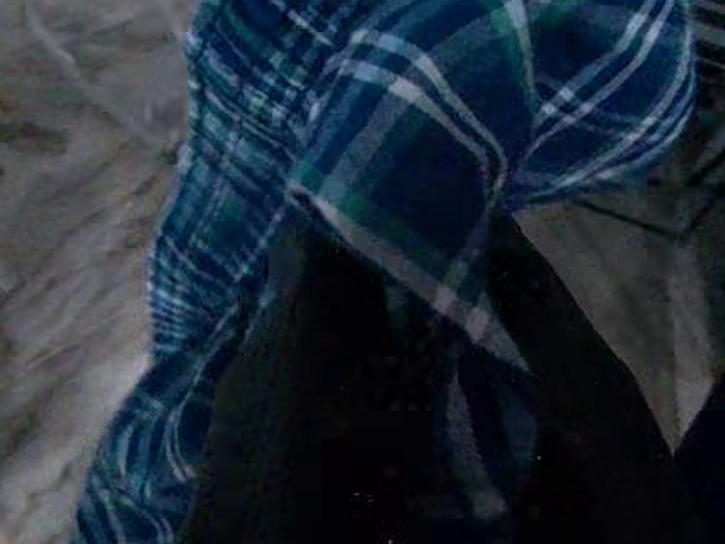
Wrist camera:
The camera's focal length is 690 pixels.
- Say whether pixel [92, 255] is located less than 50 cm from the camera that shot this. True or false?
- False
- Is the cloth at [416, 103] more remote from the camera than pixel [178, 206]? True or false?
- False
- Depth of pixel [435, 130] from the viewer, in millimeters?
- Approx. 64 mm
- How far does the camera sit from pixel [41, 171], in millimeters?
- Approx. 1077 mm
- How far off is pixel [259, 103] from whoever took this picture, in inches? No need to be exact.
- Approx. 5 in
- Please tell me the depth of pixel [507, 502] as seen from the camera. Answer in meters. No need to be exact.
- Approx. 0.06 m
